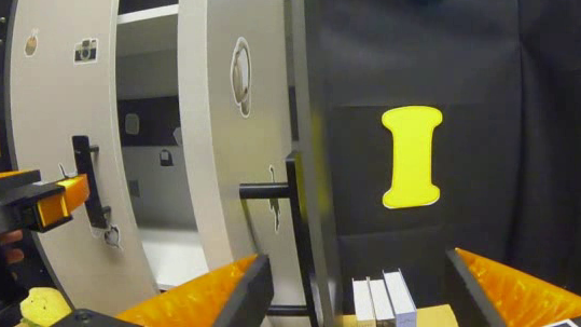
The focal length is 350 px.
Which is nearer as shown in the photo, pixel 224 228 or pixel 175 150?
pixel 224 228

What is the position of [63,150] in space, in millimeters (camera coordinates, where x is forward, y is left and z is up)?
(435, 342, 2)

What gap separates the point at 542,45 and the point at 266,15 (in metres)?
0.799

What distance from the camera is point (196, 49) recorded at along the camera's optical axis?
14.6 cm

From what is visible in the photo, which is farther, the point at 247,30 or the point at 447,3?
the point at 447,3

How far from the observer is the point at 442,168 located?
0.846 m

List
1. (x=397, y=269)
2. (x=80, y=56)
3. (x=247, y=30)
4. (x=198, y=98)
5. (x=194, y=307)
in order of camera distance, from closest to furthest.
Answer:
(x=194, y=307), (x=198, y=98), (x=247, y=30), (x=80, y=56), (x=397, y=269)

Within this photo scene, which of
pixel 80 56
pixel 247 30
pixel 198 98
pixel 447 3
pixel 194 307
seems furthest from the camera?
pixel 447 3

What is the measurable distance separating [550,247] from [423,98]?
0.610m

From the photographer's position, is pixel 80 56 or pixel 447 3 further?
pixel 447 3

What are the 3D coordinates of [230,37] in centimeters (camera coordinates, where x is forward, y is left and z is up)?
(17.8, 3.6, 7.7)

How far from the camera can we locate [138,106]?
729 mm

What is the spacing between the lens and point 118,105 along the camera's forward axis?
2.409 ft

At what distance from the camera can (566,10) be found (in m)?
0.542

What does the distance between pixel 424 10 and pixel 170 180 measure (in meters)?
0.785

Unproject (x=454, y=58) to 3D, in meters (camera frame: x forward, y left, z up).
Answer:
(0.771, -0.419, 0.297)

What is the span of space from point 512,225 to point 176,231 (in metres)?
0.912

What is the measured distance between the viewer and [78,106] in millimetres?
415

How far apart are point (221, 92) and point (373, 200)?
770 mm

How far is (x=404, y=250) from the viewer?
0.914 metres

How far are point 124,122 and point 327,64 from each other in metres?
0.517

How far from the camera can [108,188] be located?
434mm

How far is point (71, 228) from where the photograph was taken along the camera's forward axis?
0.469 metres
